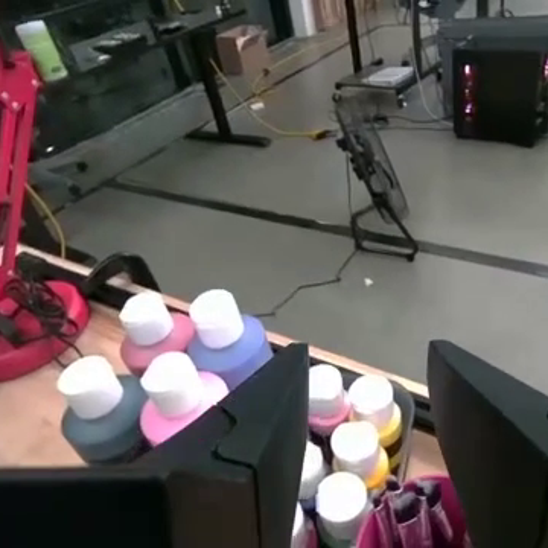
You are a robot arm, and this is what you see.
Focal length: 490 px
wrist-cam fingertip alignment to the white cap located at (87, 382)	Left 141 mm, down 91 mm.
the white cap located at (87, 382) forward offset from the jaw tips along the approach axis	129 mm.
